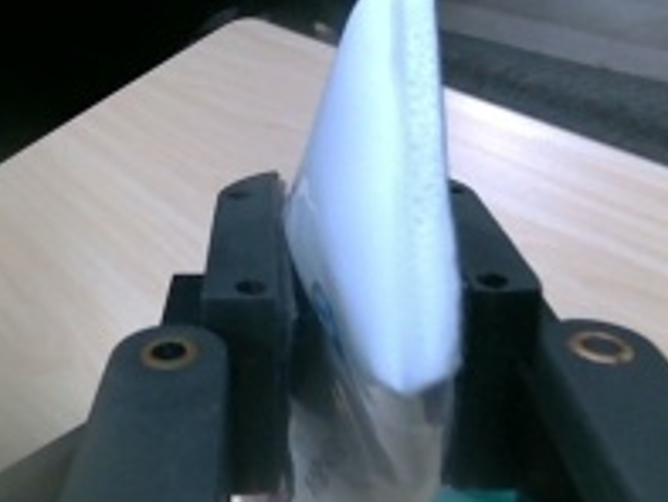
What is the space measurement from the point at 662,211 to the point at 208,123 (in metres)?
0.34

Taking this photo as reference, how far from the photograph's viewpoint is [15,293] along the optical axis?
1.632ft

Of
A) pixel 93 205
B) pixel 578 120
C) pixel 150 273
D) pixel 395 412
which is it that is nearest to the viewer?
pixel 395 412

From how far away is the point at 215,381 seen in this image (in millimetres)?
68

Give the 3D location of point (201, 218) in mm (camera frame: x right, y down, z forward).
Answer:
(-95, -23, 522)

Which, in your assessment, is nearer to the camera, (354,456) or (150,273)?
(354,456)

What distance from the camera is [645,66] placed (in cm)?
165.0

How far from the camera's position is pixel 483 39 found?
1.85 metres

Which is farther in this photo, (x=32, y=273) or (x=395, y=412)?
(x=32, y=273)

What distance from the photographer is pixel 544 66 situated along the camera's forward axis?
1721mm

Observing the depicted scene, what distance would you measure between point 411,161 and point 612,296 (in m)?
0.38

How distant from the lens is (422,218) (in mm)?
80

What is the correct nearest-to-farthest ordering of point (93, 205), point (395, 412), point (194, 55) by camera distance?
point (395, 412), point (93, 205), point (194, 55)

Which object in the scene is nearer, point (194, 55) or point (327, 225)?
point (327, 225)

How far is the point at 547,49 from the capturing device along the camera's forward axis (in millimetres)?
1761

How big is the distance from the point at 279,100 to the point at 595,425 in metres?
0.57

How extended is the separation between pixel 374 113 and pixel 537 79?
5.624 ft

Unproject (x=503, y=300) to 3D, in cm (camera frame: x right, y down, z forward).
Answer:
(1.7, 0.5, 7.9)

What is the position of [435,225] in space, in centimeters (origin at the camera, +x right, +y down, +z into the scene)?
(1.1, -0.3, 8.0)

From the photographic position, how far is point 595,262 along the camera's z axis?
1.459 feet

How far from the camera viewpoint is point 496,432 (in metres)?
0.09

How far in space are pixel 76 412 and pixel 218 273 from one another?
0.38 metres
